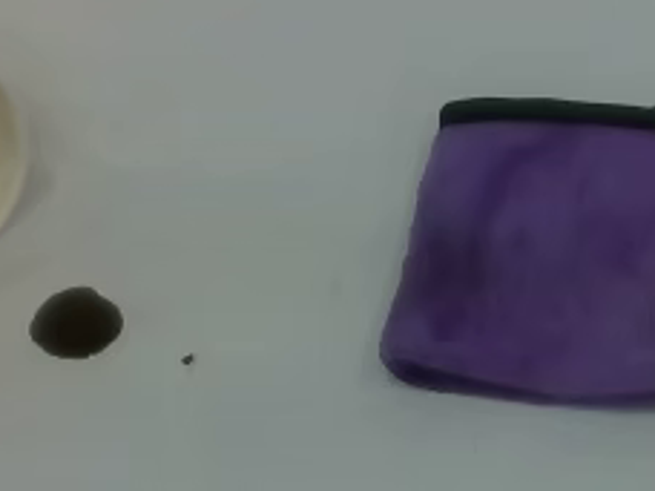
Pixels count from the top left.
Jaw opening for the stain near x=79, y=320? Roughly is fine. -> The real width of the stain near x=79, y=320 is roughly 26 mm.
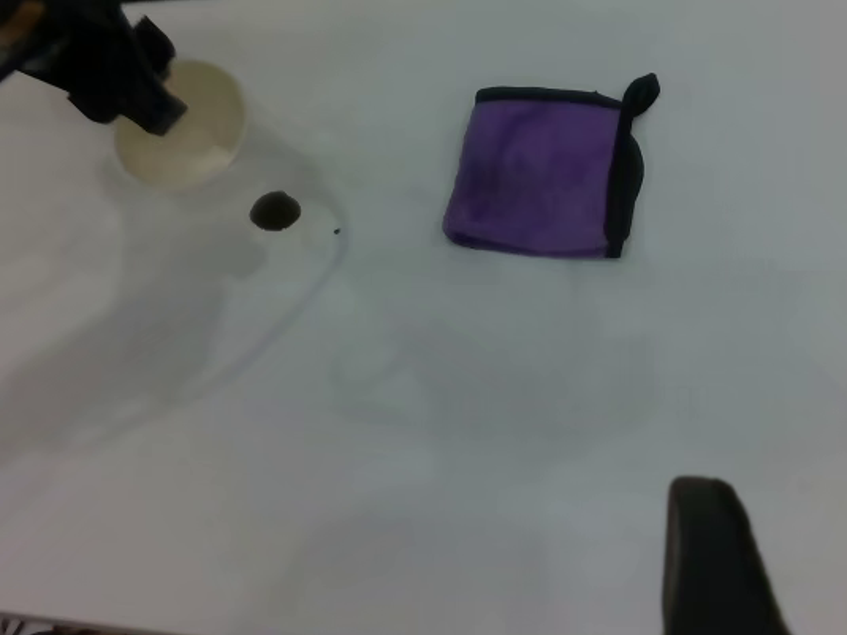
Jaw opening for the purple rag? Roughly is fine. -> The real width of the purple rag is roughly 114 mm.
